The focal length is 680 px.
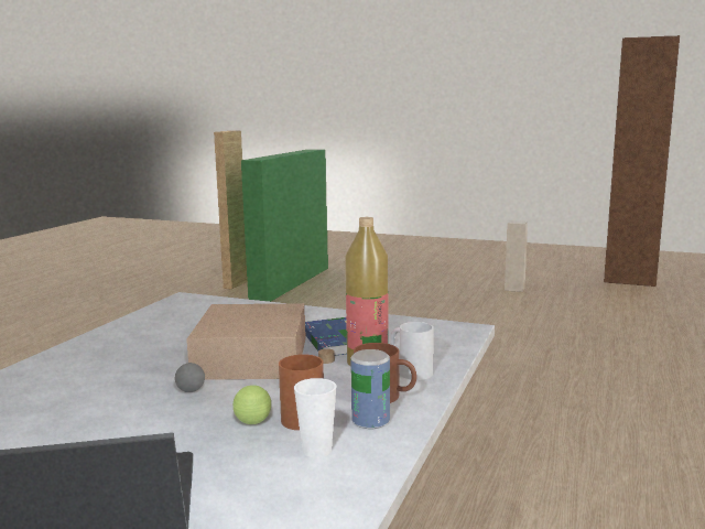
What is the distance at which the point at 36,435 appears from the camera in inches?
45.09

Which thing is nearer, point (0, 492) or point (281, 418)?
point (0, 492)

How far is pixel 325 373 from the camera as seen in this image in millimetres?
1391

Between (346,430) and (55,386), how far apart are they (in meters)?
0.61

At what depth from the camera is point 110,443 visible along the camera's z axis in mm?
741

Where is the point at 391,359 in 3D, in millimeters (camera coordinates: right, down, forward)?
(71, 174, 1229)

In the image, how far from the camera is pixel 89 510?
0.80 m

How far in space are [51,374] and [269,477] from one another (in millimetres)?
647

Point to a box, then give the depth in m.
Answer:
(247,339), 1.344 m

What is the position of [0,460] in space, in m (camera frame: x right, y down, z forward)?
(-0.376, 0.209, 0.725)

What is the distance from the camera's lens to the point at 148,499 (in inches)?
31.85

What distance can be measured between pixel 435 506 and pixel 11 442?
1.25 m

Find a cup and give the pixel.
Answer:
(315,414)

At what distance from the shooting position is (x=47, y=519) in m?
0.80

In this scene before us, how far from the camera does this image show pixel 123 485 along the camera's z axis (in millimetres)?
786

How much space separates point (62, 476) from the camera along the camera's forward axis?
0.76 metres

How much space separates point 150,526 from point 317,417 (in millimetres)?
293

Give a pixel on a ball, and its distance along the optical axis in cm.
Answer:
(190,377), 127.8 cm

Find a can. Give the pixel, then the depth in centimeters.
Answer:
(370, 388), 112.9 centimeters

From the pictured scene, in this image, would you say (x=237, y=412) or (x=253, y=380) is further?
(x=253, y=380)

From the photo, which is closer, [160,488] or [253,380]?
[160,488]
